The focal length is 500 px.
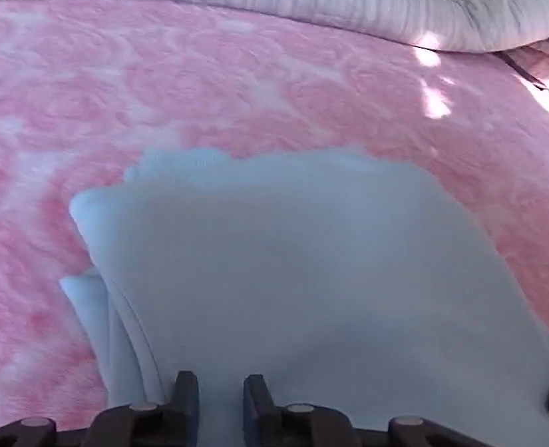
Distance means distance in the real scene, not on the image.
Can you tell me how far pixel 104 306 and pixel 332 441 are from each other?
0.436 ft

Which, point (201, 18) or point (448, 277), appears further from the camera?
point (201, 18)

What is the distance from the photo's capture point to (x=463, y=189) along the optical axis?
16.63 inches

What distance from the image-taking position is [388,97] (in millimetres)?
562

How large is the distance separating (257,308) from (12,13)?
1.818 ft

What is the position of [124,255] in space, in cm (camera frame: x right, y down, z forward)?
(-5.9, 1.2, 18.7)

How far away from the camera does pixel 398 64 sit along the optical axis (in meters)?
0.669

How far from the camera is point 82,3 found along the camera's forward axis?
585 millimetres

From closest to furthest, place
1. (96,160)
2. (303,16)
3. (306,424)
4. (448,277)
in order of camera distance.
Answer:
(306,424)
(448,277)
(96,160)
(303,16)

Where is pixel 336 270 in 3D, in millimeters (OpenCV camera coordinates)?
(28, 20, 220)

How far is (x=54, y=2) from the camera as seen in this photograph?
0.577 metres

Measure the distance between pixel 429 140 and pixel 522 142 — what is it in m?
0.183

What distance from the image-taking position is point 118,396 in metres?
0.162

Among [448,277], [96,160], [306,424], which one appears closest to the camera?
[306,424]

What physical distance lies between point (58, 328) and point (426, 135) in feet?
1.393

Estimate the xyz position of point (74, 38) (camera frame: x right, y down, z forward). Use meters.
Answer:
(-0.213, -0.209, 0.489)

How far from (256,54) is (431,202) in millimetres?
345

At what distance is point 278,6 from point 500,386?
2.064 ft

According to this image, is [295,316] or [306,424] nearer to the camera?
[306,424]

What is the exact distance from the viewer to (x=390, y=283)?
0.730ft

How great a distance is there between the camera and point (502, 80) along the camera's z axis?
31.59 inches

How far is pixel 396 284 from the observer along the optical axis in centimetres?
22.3

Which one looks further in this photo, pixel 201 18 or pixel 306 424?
pixel 201 18
